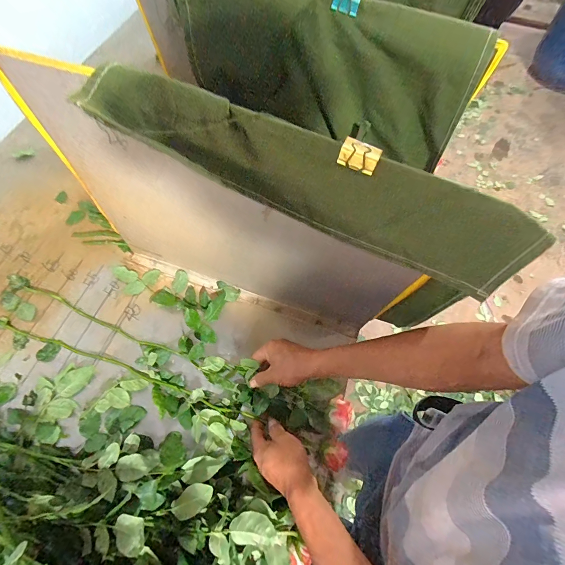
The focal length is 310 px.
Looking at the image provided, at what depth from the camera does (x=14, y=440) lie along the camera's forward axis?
47.3 cm

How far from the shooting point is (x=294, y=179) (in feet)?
0.966

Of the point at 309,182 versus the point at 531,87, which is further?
the point at 531,87

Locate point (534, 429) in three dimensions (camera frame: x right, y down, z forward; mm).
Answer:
(203, 119, 252)

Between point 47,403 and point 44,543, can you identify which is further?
point 47,403

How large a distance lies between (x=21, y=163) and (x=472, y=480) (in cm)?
102.8

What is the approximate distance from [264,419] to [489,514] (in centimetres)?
33.4

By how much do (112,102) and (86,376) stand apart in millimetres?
472

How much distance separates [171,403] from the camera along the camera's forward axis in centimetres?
52.3

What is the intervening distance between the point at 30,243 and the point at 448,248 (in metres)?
0.780

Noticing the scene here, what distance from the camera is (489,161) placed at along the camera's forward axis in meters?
1.766

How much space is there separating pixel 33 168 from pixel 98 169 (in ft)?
1.550

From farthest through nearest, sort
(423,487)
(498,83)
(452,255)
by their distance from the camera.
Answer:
(498,83), (423,487), (452,255)

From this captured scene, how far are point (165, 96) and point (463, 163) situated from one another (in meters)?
1.963

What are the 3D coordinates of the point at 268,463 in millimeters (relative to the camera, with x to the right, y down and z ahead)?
(-19, 252, 422)

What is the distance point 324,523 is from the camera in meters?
0.349

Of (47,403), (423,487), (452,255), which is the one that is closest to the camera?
(452,255)

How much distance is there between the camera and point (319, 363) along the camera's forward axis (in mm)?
466

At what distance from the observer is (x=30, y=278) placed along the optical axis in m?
0.605

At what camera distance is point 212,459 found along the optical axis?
17.95 inches

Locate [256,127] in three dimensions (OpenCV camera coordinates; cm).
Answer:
(-2.4, -13.9, 27.6)

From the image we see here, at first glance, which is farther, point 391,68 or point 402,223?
point 391,68

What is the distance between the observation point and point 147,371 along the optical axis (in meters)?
0.551
